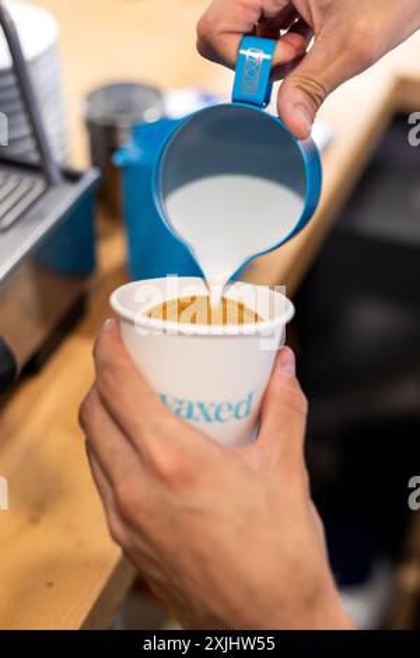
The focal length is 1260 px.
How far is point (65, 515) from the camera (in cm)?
67.6
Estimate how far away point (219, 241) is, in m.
0.661
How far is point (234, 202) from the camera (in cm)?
66.4
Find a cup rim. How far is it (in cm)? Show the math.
Pixel: (199, 328)
Opposite edges: (112, 308), (289, 321)
Size in the image = √((289 - 112)² + (321 - 308)²) = 177 px
Actual size ≈ 7.5 cm
Distance from the camera = focal length × actual size / size in the image = 1260 × 7.5 / 177 = 53.4 cm
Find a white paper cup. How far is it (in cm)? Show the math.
Pixel: (205, 354)
Opposite edges: (118, 289), (261, 396)
Size in the image = √((261 - 118)² + (396 - 289)²) = 179 px
Actual size ≈ 7.8 cm
Distance from the camera = focal length × actual size / size in the image = 1260 × 7.8 / 179 = 54.9 cm
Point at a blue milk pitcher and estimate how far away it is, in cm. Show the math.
Pixel: (238, 163)
Opposite edges: (238, 266), (255, 37)
Size in the image = √((255 - 238)² + (266 - 37)²) = 230 px
Actual size ≈ 12.0 cm
Distance from the camera = focal length × actual size / size in the image = 1260 × 12.0 / 230 = 65.7 cm
